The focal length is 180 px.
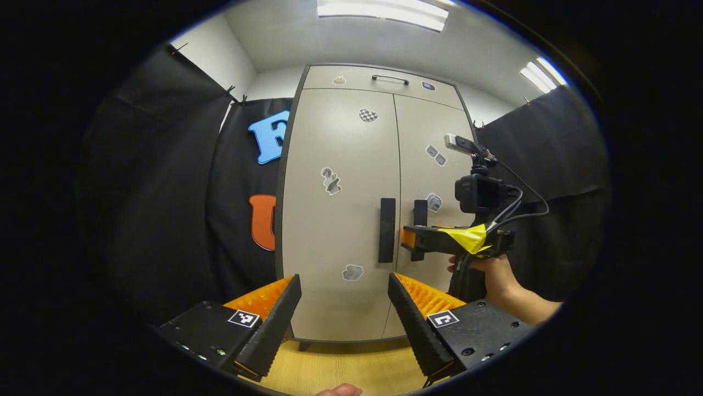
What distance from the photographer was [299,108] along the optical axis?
357 mm

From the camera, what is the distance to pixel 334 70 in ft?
1.250

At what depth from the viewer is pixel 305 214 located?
1.116 feet

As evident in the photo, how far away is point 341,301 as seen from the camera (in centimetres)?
33.2

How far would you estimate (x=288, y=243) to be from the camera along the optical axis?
332 millimetres

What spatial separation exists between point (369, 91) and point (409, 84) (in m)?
0.144

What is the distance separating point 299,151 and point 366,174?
15.1 cm

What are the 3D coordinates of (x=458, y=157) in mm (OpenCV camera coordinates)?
(278, -124, 376)

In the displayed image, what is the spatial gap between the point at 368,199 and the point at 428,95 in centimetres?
40.2

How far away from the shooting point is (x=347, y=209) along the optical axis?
1.141 feet

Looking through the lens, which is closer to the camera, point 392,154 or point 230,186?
point 392,154

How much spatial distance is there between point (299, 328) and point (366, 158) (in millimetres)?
506

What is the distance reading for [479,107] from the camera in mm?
1228

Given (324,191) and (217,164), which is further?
(217,164)

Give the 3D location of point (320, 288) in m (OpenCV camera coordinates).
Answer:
(-0.064, 0.215, 0.331)

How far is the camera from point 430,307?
81 millimetres

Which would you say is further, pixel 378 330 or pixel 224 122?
pixel 224 122
